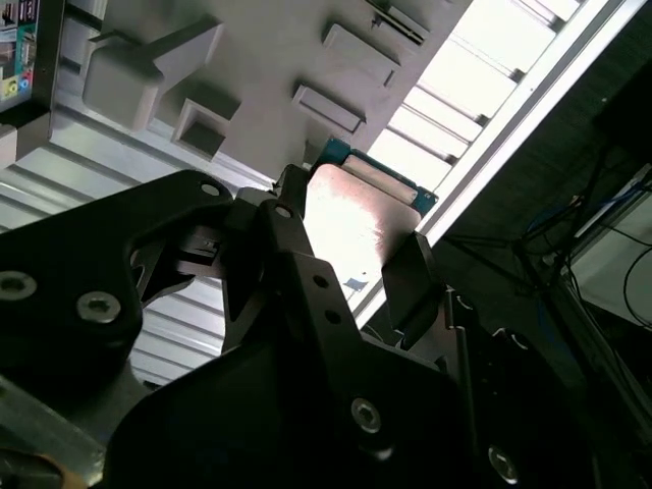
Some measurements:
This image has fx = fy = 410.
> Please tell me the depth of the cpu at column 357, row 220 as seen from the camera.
147 mm
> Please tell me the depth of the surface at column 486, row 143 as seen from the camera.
336 mm
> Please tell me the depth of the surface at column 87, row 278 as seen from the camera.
68 mm
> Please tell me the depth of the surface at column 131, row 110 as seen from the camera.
183 mm
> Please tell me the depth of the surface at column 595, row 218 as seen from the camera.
1063 mm
